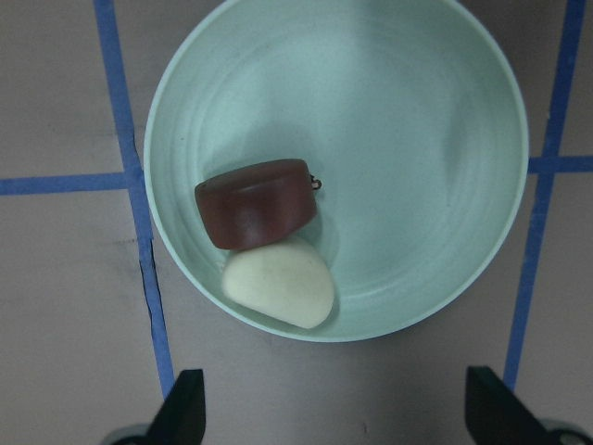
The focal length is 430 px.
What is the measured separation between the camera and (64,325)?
28.2 cm

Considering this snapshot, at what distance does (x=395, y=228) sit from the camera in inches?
10.21

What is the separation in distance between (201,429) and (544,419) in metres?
0.288

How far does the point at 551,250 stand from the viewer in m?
0.270

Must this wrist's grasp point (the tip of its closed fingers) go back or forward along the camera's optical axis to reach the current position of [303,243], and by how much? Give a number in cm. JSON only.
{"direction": "forward", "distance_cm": 7.7}

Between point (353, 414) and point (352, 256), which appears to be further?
point (353, 414)

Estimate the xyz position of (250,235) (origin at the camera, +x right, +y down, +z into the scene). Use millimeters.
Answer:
(-25, 7, 217)

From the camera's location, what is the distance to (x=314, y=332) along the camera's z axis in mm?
260

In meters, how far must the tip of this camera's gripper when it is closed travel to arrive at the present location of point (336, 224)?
0.113

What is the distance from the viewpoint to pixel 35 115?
23.5 cm

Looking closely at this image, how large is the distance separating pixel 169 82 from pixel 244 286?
0.109 metres

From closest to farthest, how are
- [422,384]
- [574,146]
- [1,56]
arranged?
[1,56] → [574,146] → [422,384]

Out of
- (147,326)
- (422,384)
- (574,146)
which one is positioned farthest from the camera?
(422,384)

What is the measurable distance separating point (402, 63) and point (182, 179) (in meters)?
0.134

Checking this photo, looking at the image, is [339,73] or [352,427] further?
[352,427]

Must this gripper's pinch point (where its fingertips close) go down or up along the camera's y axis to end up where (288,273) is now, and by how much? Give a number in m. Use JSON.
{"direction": "up", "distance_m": 0.031}

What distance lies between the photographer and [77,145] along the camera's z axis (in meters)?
0.241

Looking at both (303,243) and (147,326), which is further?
(147,326)

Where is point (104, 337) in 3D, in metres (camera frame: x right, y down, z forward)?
(-0.131, 0.078, 0.286)

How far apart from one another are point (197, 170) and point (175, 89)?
48 mm

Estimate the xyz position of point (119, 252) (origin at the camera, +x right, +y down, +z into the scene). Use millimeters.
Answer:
(-112, 19, 265)

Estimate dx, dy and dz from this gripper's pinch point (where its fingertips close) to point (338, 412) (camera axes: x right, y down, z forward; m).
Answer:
(0.016, 0.080, 0.151)

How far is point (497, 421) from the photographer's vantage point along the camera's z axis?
12.2cm

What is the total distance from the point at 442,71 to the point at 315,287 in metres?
0.133

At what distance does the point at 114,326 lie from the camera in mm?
283

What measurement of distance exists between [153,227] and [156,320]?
0.215ft

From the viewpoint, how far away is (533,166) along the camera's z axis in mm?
250
